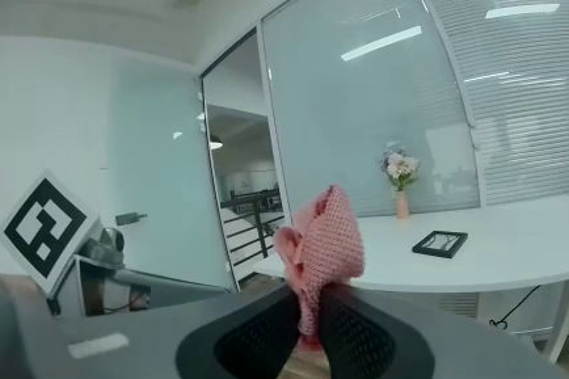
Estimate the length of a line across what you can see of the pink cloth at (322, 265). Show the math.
True size ≈ 4.4 cm
Endpoints: (285, 277), (364, 254)
Size in the image = √((364 - 285)² + (277 - 254)²) = 82 px
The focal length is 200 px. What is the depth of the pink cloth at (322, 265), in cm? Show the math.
Depth = focal length · true size / size in the image = 200 · 4.4 / 82 = 10.7 cm
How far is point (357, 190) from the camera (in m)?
1.040
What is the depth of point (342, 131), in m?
1.048
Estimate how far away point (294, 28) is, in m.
1.142
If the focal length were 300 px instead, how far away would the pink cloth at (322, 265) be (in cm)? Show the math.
Depth = focal length · true size / size in the image = 300 · 4.4 / 82 = 16.1 cm
